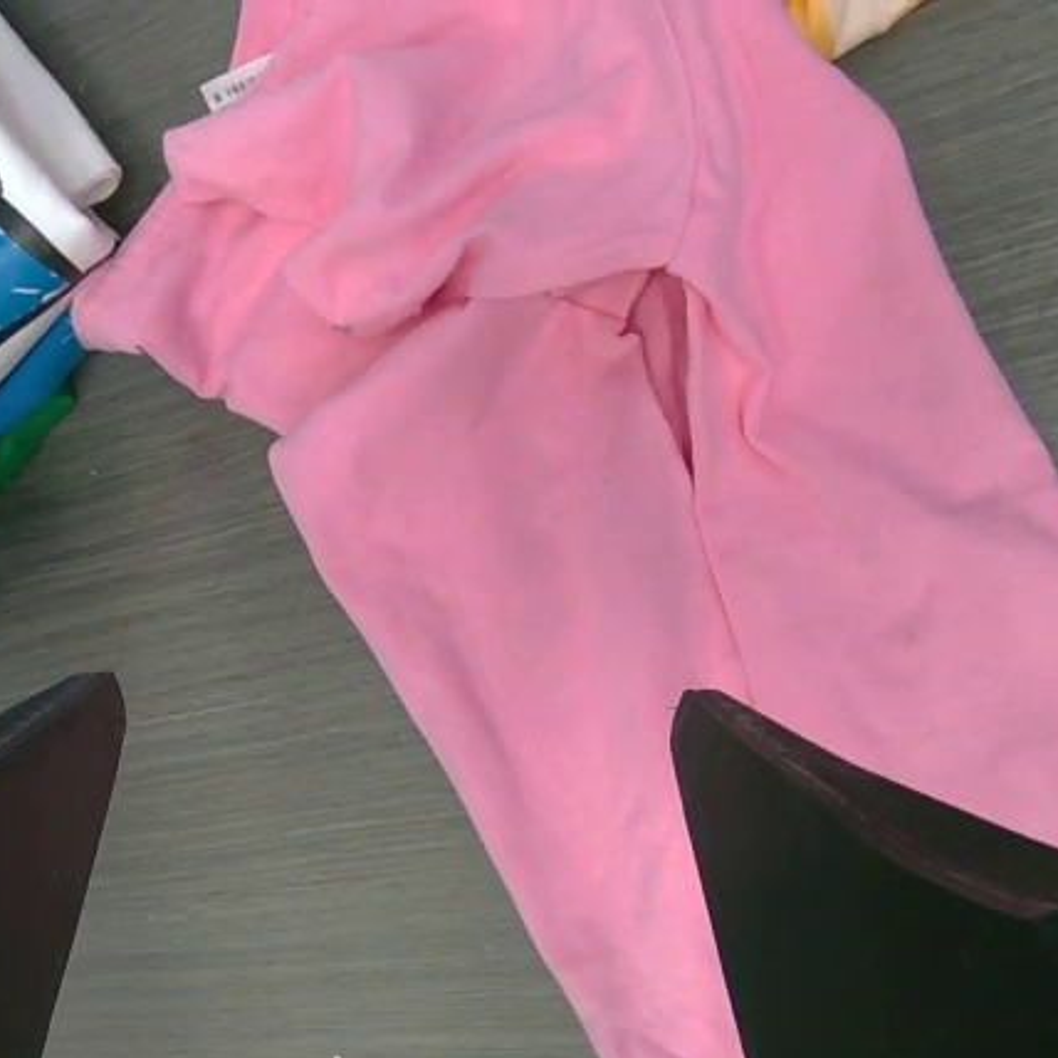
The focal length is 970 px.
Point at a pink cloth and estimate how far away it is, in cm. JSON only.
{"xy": [572, 285], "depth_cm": 30.5}
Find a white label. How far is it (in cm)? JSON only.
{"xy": [226, 87], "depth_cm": 35.0}
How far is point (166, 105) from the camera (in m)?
0.372
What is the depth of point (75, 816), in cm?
13.2
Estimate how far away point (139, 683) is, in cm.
39.3
